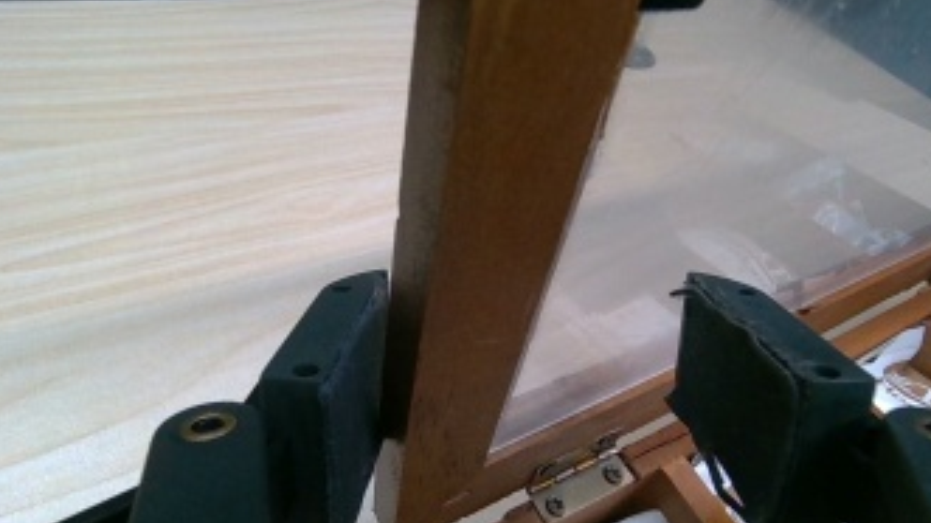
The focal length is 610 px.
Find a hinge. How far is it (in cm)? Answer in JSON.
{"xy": [589, 473], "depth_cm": 13.2}
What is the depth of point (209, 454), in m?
0.062
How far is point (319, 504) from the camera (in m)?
0.073
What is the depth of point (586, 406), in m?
0.129
